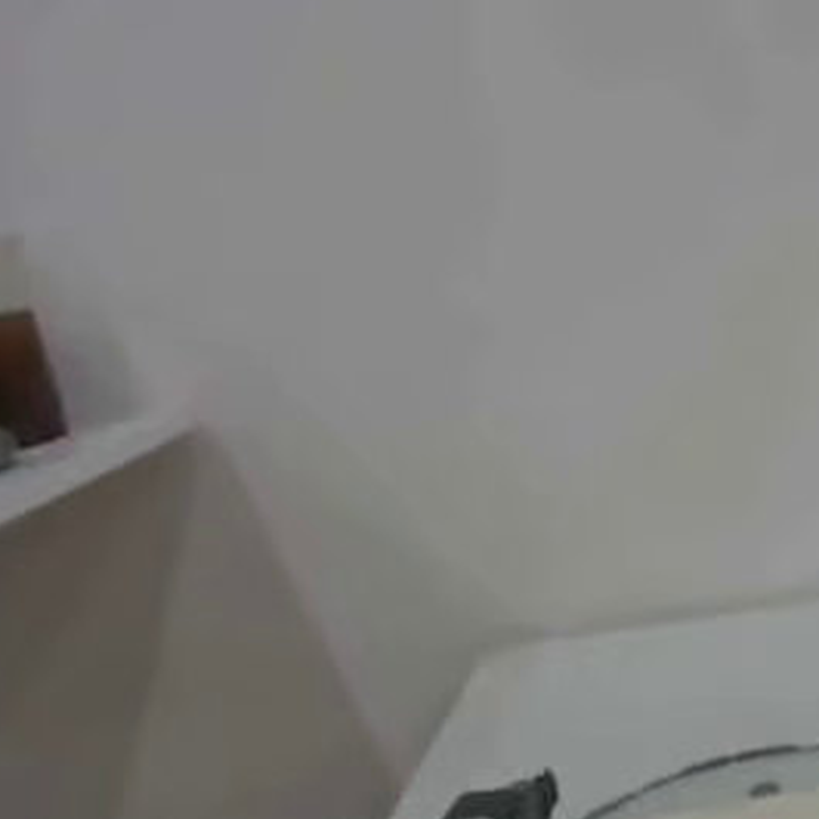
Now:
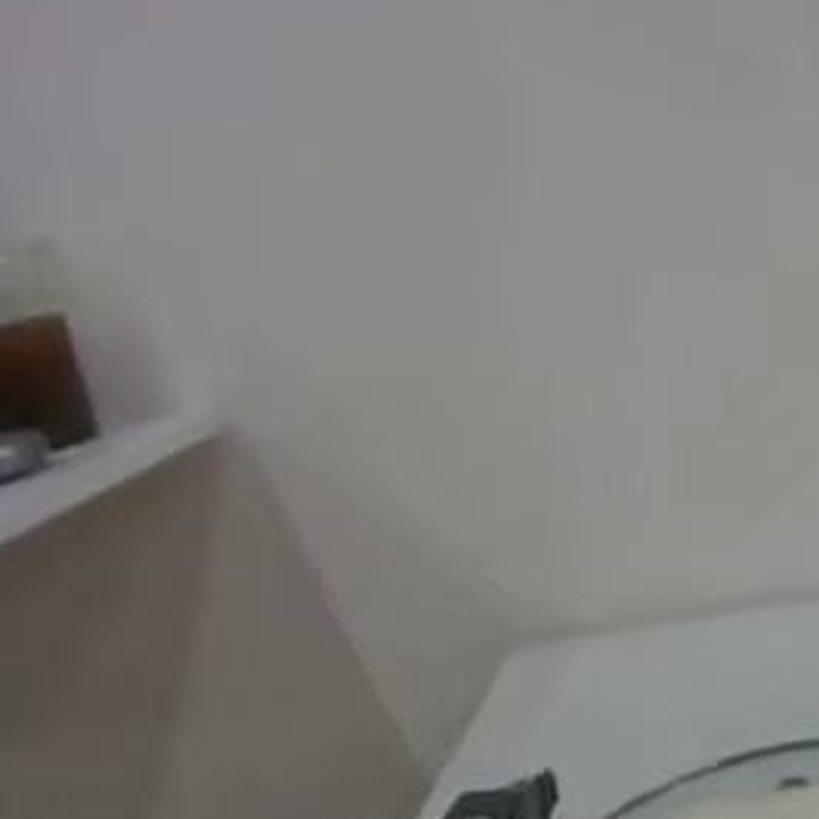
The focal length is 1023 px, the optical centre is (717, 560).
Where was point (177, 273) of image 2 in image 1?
[149, 271]
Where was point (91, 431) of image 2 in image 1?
[59, 429]
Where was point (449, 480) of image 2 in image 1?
[424, 483]
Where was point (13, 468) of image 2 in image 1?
out of view
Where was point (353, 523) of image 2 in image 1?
[326, 525]
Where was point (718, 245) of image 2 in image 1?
[695, 252]
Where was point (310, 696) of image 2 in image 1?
[281, 699]
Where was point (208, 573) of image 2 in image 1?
[178, 573]
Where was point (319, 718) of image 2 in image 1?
[290, 720]
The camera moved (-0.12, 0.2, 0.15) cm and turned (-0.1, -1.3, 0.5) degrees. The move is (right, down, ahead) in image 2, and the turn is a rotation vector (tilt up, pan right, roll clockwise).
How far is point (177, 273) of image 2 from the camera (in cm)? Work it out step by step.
In image 1: (149, 271)
Lens distortion: small
With the camera's turn undone = (149, 271) rotated by (0.1, 1.3, -0.5) degrees = (176, 277)
Shift in y = 277 - 273 = 4 px, too small to triangulate
Estimated depth ≈ 65.2 cm
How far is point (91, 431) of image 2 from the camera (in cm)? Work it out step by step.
In image 1: (59, 429)
Lens distortion: small
With the camera's turn undone = (59, 429) rotated by (0.1, 1.3, -0.5) degrees = (90, 435)
Shift in y = 435 - 431 = 4 px, too small to triangulate
Estimated depth ≈ 67.1 cm
